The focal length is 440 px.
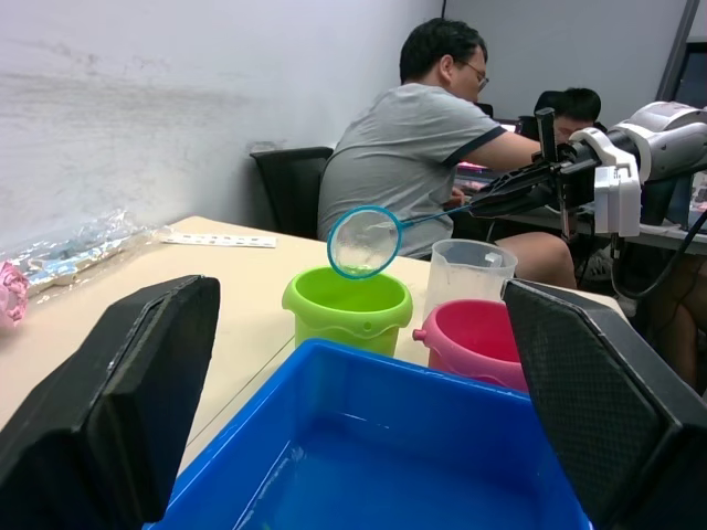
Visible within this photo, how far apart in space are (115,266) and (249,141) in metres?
0.546

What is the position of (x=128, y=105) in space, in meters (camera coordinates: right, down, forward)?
(-0.376, -0.268, 0.747)

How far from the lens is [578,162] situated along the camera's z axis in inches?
14.44

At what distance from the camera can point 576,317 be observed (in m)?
0.070

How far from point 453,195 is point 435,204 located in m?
0.105

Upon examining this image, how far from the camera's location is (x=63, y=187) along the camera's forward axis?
0.657 m

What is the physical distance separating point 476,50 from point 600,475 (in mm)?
1148

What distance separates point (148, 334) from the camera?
0.065m

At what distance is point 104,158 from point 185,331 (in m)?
0.763

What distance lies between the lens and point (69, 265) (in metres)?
0.582

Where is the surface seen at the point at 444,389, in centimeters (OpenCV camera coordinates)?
(6.7, 8.9, 30.6)

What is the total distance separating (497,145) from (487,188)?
590 millimetres

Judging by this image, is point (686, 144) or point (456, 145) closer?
point (686, 144)

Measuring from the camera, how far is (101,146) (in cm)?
70.7

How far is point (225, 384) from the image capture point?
41.1 centimetres

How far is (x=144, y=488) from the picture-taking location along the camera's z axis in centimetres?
6.2

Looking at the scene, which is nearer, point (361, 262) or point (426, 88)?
point (361, 262)

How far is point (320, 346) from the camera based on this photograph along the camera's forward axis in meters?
0.334

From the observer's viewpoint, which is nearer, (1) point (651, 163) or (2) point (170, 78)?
(1) point (651, 163)

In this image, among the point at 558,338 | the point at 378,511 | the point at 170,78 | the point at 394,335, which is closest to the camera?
the point at 558,338

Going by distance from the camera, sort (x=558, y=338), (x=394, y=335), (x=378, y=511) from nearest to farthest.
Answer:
(x=558, y=338), (x=378, y=511), (x=394, y=335)

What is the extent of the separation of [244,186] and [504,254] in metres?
0.768

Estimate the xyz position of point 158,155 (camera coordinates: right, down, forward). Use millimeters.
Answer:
(-358, -201, 824)
